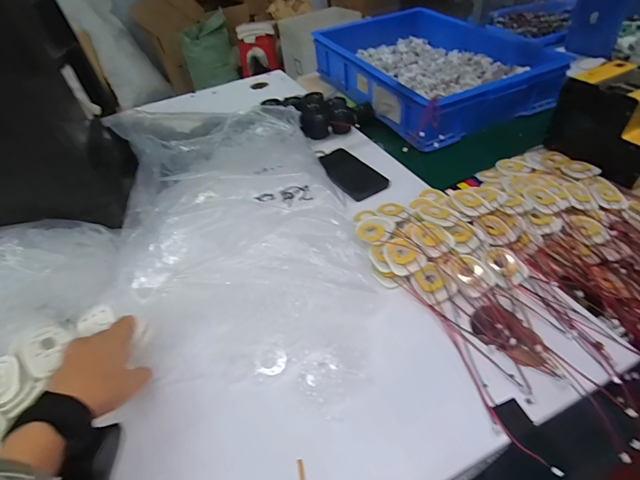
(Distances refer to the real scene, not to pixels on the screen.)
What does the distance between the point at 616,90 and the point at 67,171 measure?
894 millimetres

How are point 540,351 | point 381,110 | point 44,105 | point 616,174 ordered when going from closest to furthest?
point 540,351 → point 44,105 → point 616,174 → point 381,110

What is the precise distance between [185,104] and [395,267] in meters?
0.930

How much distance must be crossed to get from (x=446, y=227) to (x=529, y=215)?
140 mm

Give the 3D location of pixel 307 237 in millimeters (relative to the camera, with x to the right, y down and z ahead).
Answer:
(-17, -3, 485)

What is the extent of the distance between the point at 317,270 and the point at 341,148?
0.371 metres

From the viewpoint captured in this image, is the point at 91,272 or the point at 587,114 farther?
the point at 587,114

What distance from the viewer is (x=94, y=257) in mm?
512

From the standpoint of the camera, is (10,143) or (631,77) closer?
(10,143)

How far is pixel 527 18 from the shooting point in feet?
4.026

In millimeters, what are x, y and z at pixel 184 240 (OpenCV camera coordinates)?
(-189, 0, 493)

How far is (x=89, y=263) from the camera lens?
50.3 centimetres

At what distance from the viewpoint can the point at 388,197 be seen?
622 millimetres

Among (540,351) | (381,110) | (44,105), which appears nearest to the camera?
(540,351)

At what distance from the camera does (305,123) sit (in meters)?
0.798

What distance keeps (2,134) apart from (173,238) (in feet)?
0.752

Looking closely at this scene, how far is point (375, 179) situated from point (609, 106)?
1.324 ft

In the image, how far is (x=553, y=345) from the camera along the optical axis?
1.312ft

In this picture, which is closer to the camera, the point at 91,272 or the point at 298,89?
the point at 91,272

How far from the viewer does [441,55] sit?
3.566 feet

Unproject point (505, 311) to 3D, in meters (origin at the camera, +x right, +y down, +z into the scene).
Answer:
(0.228, 0.087, 0.434)

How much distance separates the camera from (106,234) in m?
0.547

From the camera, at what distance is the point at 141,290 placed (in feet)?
1.532
